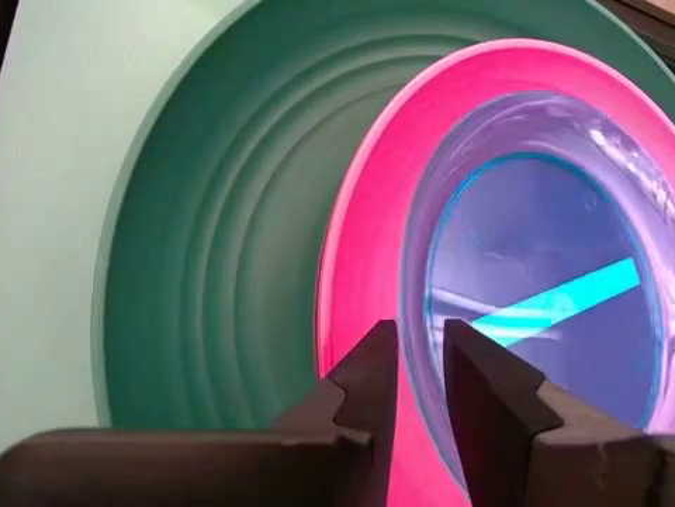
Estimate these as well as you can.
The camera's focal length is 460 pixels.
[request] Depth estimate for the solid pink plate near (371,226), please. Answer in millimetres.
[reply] Roughly 136 mm.
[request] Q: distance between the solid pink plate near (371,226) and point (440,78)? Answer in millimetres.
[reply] It's about 56 mm.
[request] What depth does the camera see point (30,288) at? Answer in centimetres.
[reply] It's 13.9 cm away.
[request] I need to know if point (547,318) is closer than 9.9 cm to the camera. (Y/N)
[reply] N.
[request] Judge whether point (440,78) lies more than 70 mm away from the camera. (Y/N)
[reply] Y.
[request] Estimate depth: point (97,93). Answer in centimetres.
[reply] Its depth is about 15.3 cm.
